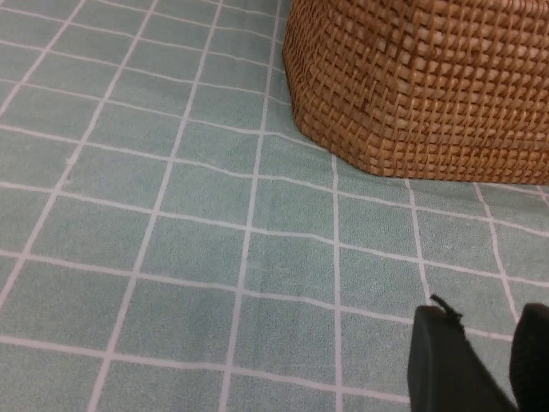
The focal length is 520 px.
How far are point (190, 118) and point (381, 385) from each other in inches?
7.53

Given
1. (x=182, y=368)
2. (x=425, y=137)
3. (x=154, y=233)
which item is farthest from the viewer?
(x=425, y=137)

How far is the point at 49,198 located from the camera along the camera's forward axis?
0.254 m

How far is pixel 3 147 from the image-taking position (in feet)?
0.889

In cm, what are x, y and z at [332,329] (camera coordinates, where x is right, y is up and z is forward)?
(2.7, -5.7, 23.5)

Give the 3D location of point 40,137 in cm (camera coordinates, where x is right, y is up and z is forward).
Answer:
(-12.6, 3.7, 28.2)

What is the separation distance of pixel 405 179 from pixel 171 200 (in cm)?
14.5

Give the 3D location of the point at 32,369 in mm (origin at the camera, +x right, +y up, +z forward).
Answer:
(-91, -61, 196)

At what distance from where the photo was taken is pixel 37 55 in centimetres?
33.3

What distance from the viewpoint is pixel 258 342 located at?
0.222m

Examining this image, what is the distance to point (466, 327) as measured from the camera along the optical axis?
0.253m

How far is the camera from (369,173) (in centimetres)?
31.8

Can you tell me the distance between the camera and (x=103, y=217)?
252mm

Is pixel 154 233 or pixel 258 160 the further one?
pixel 258 160

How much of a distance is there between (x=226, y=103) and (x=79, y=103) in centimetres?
8.9

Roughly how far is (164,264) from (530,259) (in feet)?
0.677

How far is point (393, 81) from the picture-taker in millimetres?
275

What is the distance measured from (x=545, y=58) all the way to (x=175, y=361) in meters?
0.239

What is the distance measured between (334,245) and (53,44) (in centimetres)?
23.0

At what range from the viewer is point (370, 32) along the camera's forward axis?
0.272m

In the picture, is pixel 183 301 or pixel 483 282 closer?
pixel 183 301

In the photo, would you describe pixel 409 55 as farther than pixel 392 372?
Yes

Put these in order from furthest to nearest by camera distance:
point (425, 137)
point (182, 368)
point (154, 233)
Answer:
point (425, 137) → point (154, 233) → point (182, 368)
